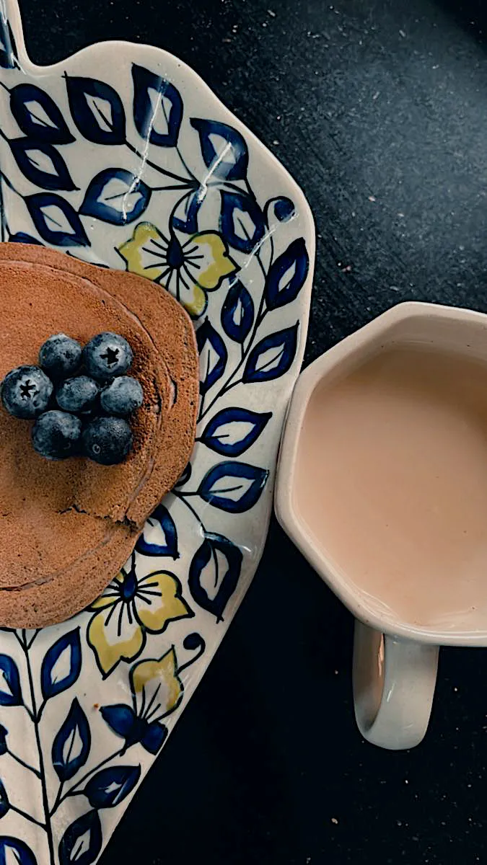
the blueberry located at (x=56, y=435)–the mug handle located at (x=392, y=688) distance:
5 inches
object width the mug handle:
1 inch
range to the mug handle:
14 inches
